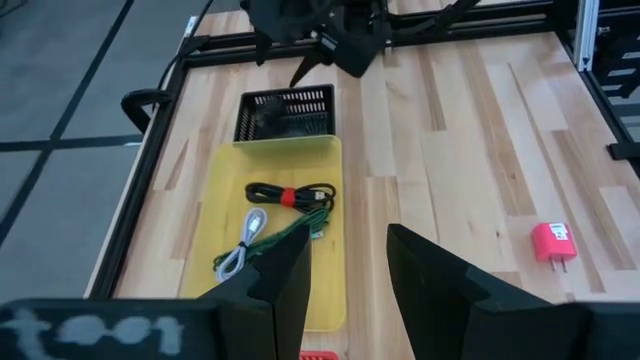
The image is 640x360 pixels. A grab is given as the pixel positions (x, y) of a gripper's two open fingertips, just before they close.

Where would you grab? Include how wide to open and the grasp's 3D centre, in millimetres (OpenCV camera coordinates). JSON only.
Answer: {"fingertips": [[284, 216], [303, 184]], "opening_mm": 58, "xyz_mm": [-41, 24, 478]}

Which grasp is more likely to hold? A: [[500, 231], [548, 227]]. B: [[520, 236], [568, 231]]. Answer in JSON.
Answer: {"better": "B", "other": "finger_hits_object"}

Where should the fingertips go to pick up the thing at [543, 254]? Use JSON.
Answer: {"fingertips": [[527, 227], [576, 262]]}

